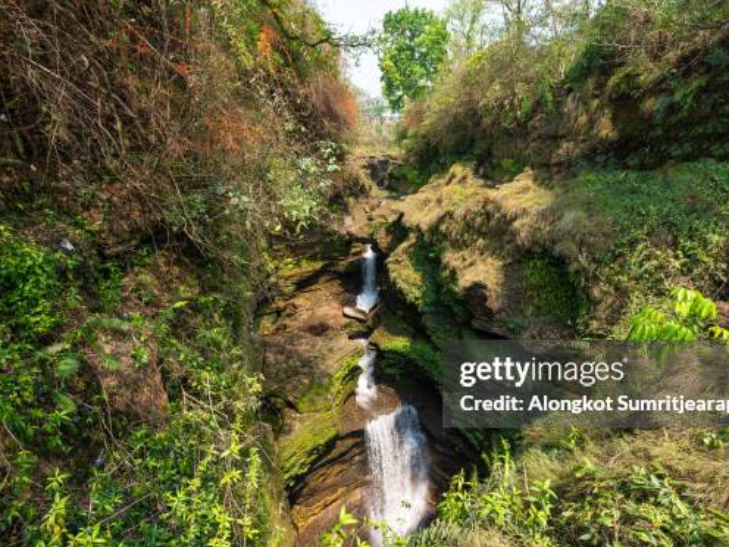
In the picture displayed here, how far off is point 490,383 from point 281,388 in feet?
14.5

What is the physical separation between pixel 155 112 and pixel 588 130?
8172 mm

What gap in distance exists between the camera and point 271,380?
755cm

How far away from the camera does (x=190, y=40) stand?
155 inches

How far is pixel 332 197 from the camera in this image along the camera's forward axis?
12.3 metres

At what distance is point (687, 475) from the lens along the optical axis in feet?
8.53

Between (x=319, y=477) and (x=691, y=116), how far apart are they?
31.1ft

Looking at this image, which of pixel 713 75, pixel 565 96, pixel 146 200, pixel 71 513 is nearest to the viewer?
pixel 71 513

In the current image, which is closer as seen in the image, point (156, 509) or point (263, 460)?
point (156, 509)

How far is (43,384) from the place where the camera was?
2.44m

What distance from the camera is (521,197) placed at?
7.50 m

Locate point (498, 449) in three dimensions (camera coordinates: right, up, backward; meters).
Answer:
(2.30, -3.04, -5.86)

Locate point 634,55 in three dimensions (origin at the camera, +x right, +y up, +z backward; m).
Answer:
(5.08, 4.10, -6.71)

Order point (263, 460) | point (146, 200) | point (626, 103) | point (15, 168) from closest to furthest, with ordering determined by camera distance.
point (15, 168), point (146, 200), point (263, 460), point (626, 103)

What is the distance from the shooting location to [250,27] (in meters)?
5.14

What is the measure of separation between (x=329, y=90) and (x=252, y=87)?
555cm

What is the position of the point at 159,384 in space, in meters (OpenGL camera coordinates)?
(-1.93, -1.05, -3.19)

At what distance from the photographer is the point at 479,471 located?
7.04 meters

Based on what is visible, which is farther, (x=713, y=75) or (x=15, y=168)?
(x=713, y=75)

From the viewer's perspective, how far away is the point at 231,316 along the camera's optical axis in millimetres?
5091

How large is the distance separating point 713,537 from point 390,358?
755 centimetres

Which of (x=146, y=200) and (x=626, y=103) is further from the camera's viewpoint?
(x=626, y=103)

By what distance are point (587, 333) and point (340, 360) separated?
5.05 metres
